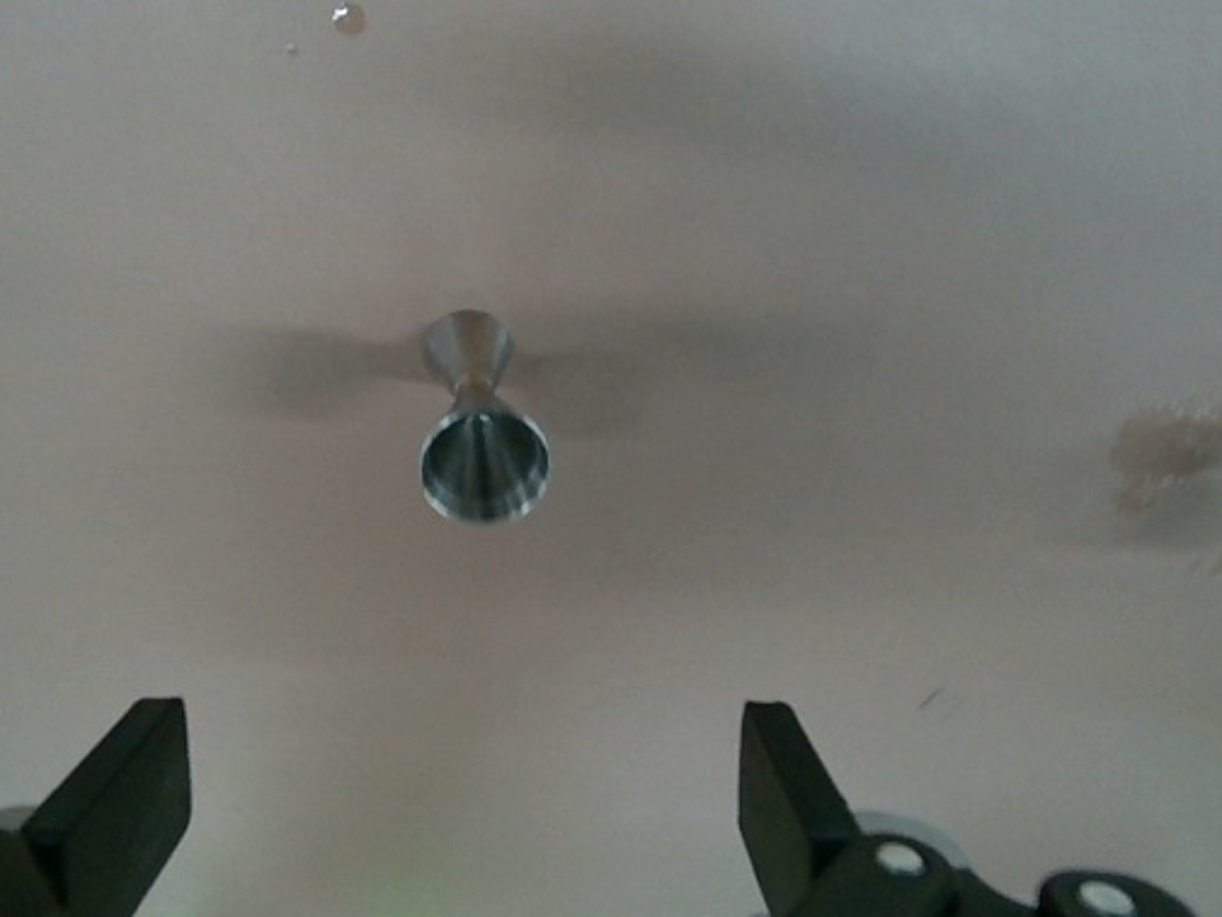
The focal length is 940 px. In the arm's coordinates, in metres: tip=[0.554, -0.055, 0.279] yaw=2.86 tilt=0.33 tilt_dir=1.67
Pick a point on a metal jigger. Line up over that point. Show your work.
Metal jigger: pixel (486, 452)
Where the gripper would land: (417, 297)
Gap right in the image ≈ 0.019 m
Gap up in the image ≈ -0.028 m
Image right, in the arm's axes = (cos(yaw), sin(yaw)) = (cos(2.86), sin(2.86)) = (-0.961, 0.278)
Image up, in the arm's axes = (-sin(yaw), cos(yaw)) = (-0.278, -0.961)
Move = gap right · image right + gap up · image up = 0.019 · (-0.961, 0.278) + (-0.028) · (-0.278, -0.961) = (-0.010, 0.032) m
New position = tip + move = (0.554, -0.055) + (-0.010, 0.032) = (0.544, -0.023) m
Distance to move = √((-0.010)² + 0.032²) = 0.034 m
Already lined up (within 0.02 m)? 0.034 ≥ 0.02, so no
